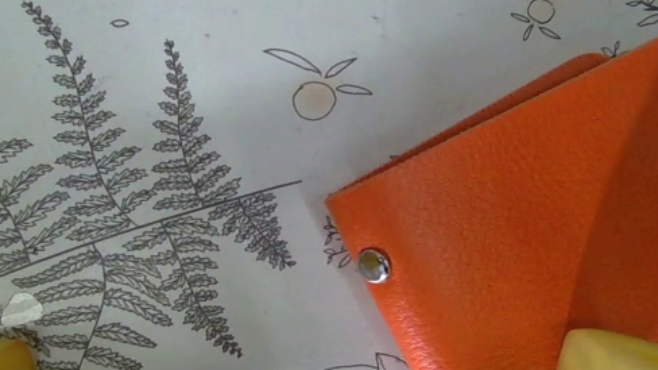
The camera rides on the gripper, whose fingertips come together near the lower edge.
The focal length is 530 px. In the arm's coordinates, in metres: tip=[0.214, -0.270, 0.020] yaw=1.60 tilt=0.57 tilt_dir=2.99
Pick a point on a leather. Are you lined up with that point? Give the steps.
Leather: at (525, 236)
Where the gripper would land: (292, 353)
Offset right in the image: about 0.041 m
Offset up in the image: about 0.022 m
Image right, in the arm's axes = (cos(yaw), sin(yaw)) = (cos(1.60), sin(1.60)) = (-0.029, 1.000)
Image up, in the arm's axes = (-sin(yaw), cos(yaw)) = (-1.000, -0.029)
Move = offset right * image right + offset up * image up = 0.041 * (-0.029, 1.000) + 0.022 * (-1.000, -0.029) = (-0.023, 0.040) m
Target = tip + move = (0.214, -0.270) + (-0.023, 0.040) = (0.191, -0.230) m
Length of the move = sqrt((-0.023)^2 + 0.040^2) = 0.046 m
Lined up (within 0.02 m)? 0.046 >= 0.02, so no
